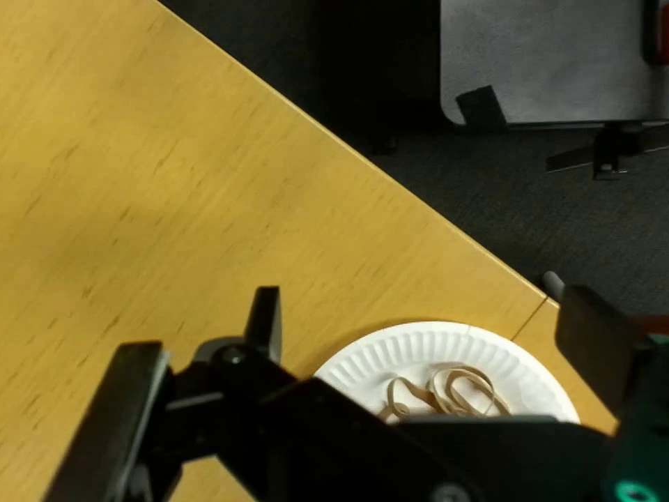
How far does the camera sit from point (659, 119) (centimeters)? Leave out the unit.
36.0
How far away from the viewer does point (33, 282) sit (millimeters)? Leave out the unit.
395
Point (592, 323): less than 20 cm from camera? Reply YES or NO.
YES
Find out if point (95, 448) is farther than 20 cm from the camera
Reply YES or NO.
NO
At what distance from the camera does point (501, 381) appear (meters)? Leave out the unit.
0.379
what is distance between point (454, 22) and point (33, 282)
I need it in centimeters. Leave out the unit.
36.9
